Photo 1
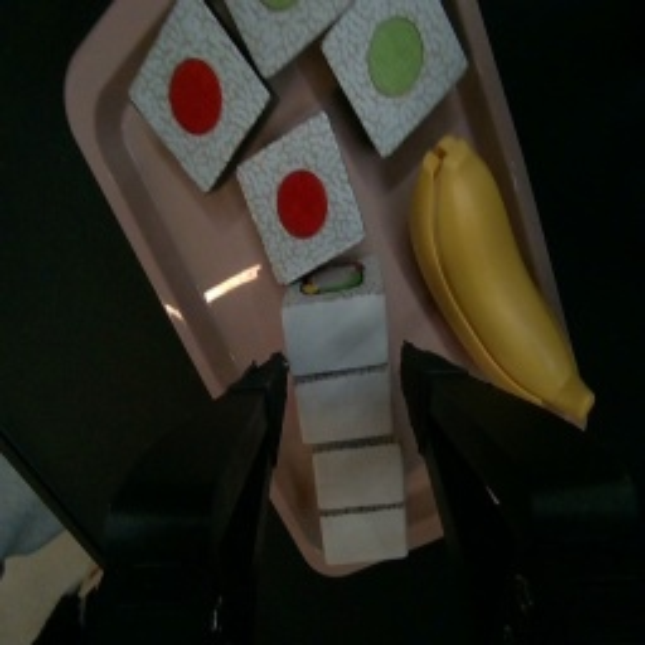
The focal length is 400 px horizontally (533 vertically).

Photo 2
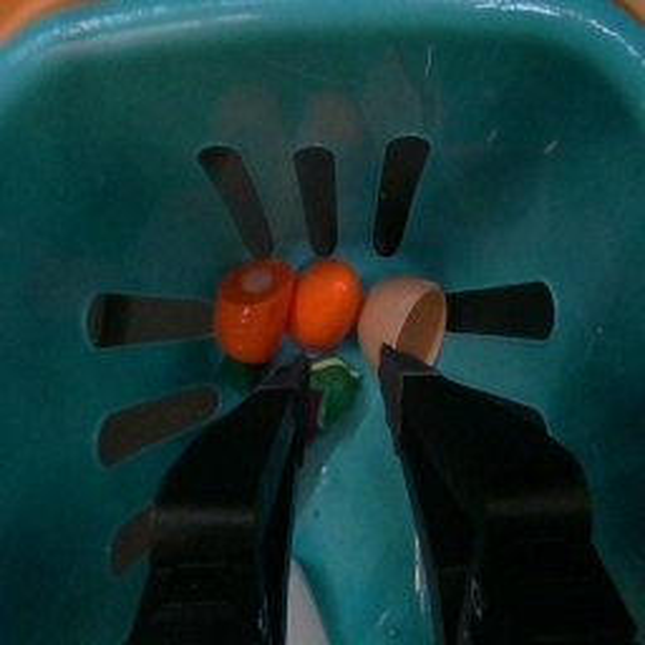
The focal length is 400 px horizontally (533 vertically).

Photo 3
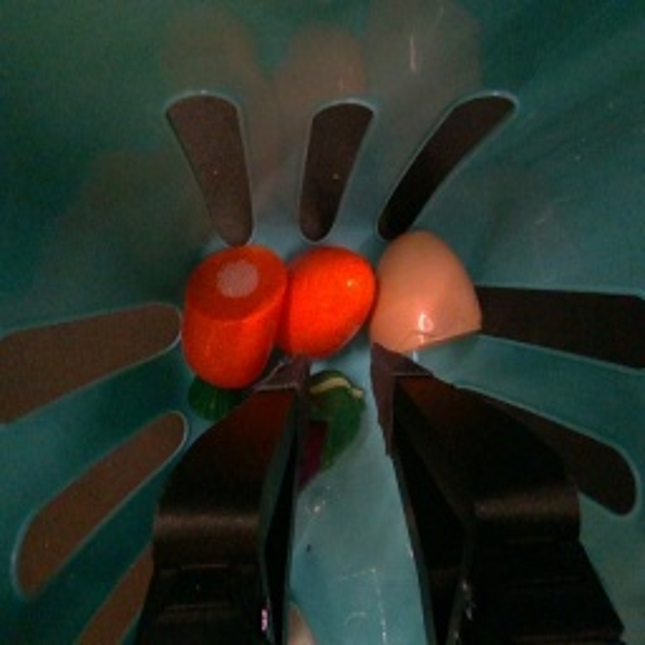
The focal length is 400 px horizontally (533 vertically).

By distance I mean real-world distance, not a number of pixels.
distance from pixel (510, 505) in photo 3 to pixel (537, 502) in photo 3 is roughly 0.5 centimeters
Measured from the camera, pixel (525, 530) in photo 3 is 7.1 centimeters away.
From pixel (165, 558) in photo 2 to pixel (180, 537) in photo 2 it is 0.4 centimeters.
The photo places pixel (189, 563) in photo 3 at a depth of 7.0 centimeters.
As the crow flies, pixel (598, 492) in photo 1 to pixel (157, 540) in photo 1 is 8.0 centimeters.
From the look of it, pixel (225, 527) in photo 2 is 7.0 centimeters from the camera.
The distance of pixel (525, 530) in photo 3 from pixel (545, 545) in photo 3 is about 0.4 centimeters.
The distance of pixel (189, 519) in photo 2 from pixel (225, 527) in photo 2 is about 0.6 centimeters.
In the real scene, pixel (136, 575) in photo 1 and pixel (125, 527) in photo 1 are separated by 0.7 centimeters, point to point.
